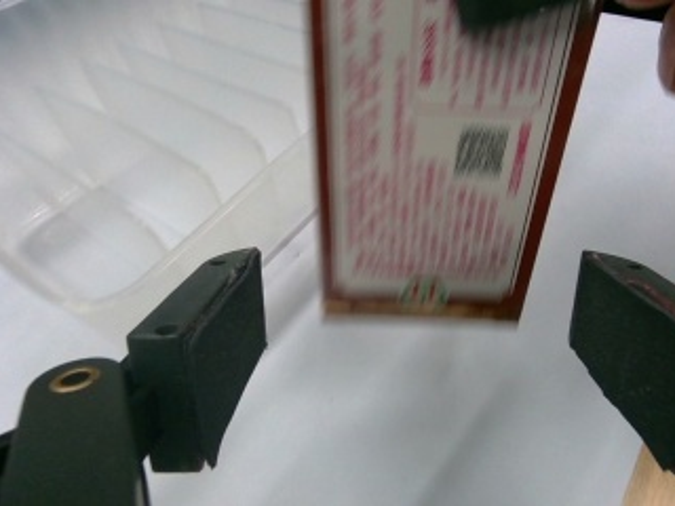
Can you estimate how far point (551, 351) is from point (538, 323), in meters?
0.017 meters
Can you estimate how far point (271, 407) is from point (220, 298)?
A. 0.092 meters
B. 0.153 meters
B
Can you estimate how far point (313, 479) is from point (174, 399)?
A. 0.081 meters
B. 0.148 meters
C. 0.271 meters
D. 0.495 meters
B
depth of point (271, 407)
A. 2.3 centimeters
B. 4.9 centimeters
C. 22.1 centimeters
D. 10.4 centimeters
C
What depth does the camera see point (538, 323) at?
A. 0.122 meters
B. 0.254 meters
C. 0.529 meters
B
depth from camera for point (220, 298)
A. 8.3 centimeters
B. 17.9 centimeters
A
